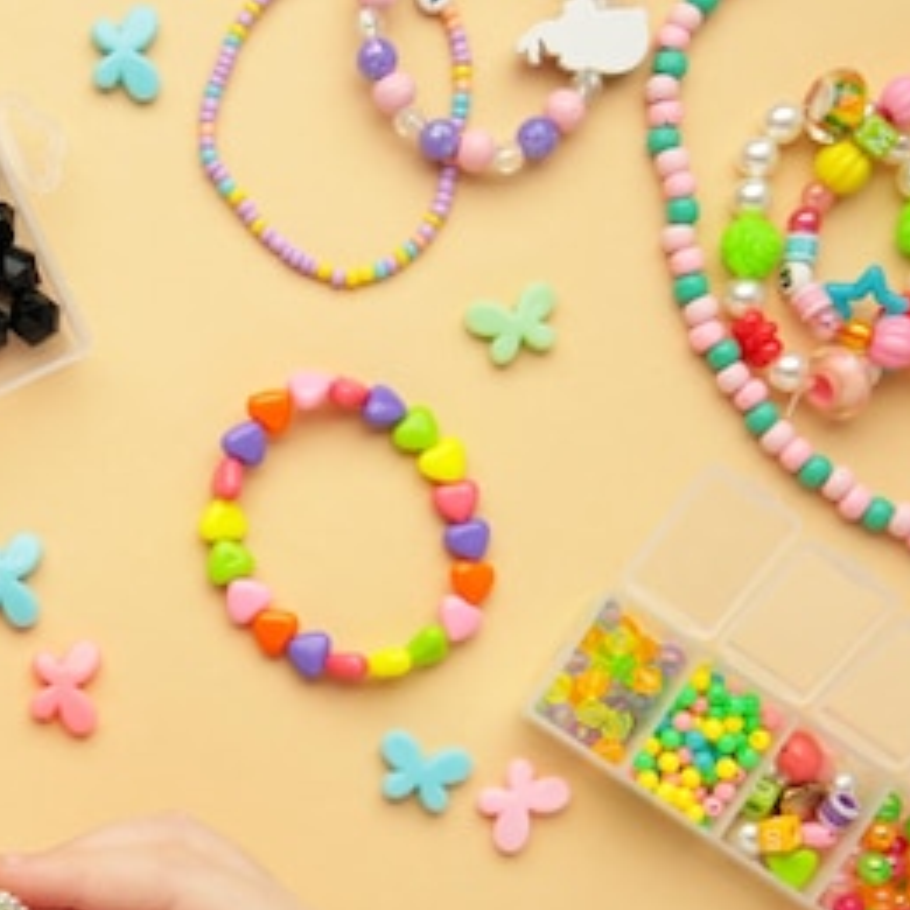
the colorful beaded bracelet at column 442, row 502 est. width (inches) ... 2.2
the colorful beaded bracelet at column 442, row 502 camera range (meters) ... 0.576
